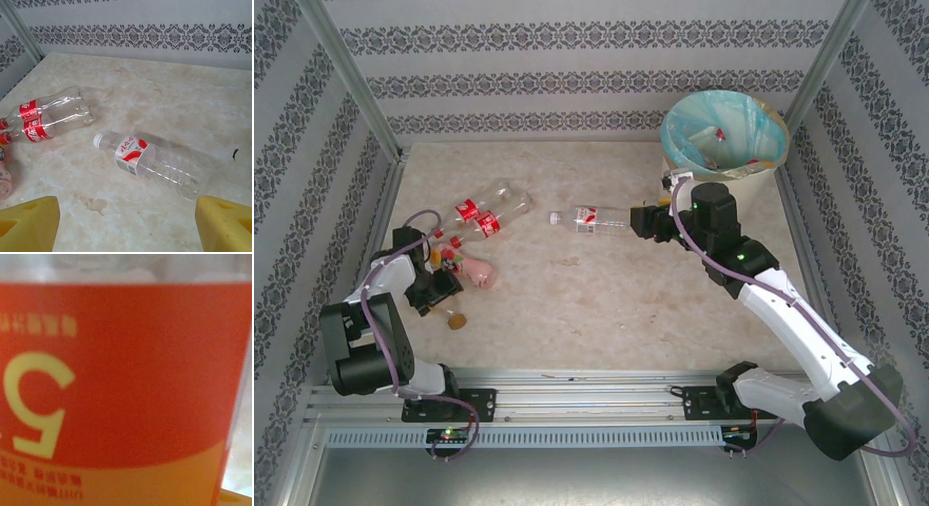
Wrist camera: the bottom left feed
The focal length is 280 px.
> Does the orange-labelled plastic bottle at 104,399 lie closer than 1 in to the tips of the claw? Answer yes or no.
no
